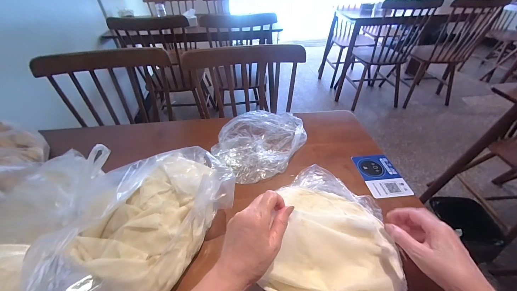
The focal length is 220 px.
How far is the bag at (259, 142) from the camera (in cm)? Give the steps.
Edge pixels: (211, 147), (301, 146)
Physical size: about 22.8 cm
Size in the image = sqrt((301 - 211)^2 + (147 - 146)^2) = 90 px
Distance from the camera = focal length * physical size / size in the image = 220 * 22.8 / 90 = 55.7 cm
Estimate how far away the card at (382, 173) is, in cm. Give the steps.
Edge pixels: (351, 157), (413, 194)
Physical size: about 16.5 cm
Size in the image = sqrt((413 - 351)^2 + (194 - 157)^2) = 72 px
Distance from the camera = focal length * physical size / size in the image = 220 * 16.5 / 72 = 50.4 cm
